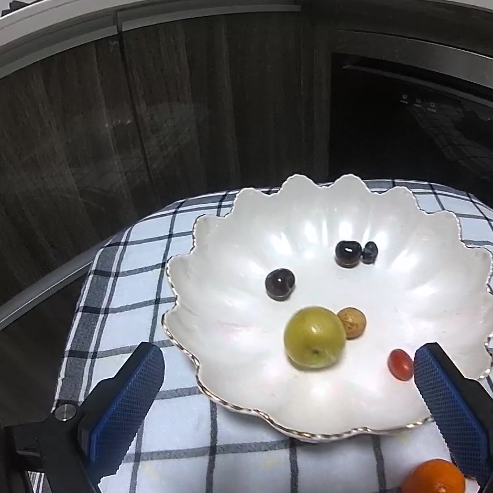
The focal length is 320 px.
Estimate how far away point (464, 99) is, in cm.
42.7
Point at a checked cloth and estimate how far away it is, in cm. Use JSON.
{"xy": [240, 486], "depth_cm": 18.5}
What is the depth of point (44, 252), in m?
0.393
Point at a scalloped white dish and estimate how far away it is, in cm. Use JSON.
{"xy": [450, 276], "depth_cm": 28.9}
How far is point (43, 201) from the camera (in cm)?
36.1
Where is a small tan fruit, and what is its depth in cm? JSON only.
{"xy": [351, 323], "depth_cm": 26.2}
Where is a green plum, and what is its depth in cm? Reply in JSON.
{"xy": [314, 337], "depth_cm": 22.5}
